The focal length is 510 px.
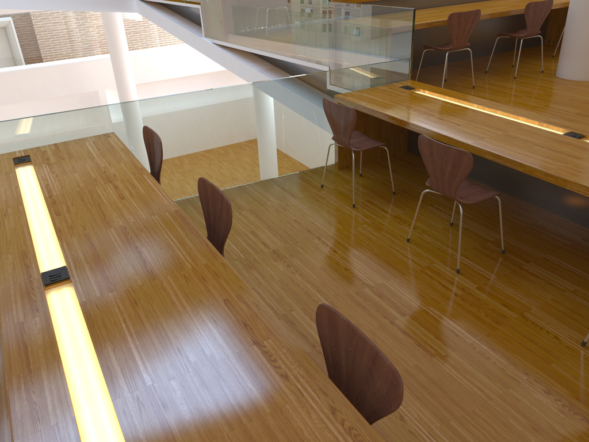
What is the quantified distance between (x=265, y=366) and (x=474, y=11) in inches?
159

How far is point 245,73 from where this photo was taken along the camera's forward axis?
6.44m

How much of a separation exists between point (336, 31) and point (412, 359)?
3524mm

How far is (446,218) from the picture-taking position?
3.36 m

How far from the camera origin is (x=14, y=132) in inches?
123

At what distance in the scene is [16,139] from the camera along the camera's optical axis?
315 centimetres

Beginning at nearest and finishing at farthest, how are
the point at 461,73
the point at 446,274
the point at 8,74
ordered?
the point at 446,274 → the point at 461,73 → the point at 8,74

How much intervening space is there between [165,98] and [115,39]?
9.07m

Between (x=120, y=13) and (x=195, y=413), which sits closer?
(x=195, y=413)

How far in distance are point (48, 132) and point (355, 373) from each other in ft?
8.74

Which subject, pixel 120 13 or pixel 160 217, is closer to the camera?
pixel 160 217

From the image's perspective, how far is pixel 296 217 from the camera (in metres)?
3.47

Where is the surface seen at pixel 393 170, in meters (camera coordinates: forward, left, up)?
(4.10, -0.79, 0.41)

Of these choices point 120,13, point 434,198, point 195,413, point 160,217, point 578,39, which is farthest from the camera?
point 120,13

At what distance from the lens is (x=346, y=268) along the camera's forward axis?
2.90 m

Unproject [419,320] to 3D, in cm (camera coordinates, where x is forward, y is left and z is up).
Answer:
(247, -60, -48)

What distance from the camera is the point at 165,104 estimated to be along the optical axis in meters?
3.46

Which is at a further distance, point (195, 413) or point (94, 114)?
point (94, 114)

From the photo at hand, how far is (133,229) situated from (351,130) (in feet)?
5.67

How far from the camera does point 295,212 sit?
354 cm

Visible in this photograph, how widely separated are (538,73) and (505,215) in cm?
253

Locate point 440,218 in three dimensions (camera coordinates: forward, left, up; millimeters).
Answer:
(3361, -961, 17)

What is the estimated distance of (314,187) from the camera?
3872 mm
